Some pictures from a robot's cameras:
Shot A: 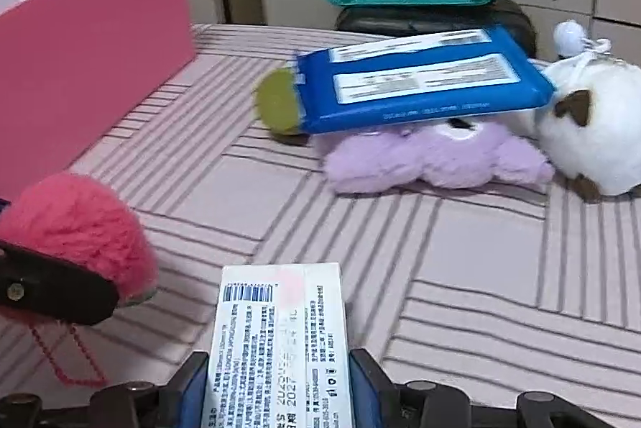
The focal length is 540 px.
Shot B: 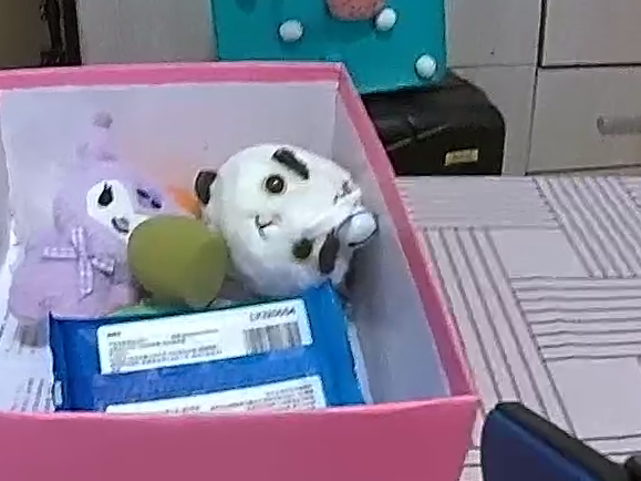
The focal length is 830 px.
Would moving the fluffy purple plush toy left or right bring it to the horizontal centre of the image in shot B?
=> right
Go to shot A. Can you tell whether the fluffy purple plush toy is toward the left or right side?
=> right
